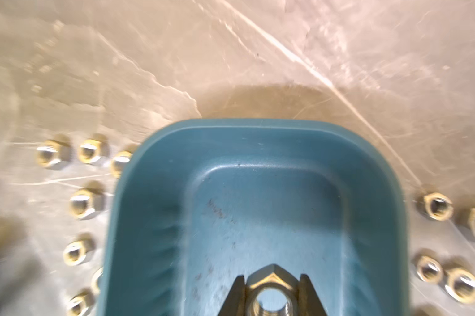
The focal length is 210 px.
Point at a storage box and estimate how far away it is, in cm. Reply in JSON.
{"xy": [163, 186], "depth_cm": 15.6}
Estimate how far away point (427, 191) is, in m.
0.169
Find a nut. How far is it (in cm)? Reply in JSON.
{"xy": [270, 311], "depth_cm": 9.4}
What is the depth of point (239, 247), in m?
0.175
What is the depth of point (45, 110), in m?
0.215
